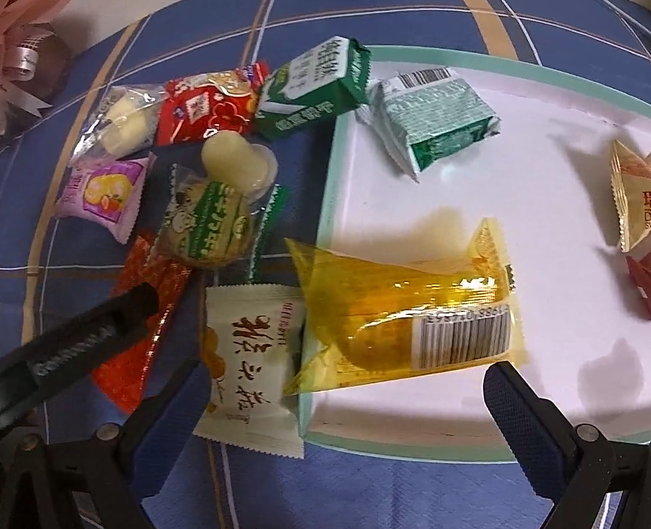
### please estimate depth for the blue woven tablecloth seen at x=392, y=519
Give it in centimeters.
about 13.6 cm

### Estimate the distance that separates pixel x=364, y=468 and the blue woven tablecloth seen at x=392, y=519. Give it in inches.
about 1.4 in

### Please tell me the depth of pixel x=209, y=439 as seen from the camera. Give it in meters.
about 0.166 m

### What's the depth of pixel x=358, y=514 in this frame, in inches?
about 5.5 in

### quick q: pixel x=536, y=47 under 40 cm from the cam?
yes

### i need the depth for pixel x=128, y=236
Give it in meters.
about 0.198 m

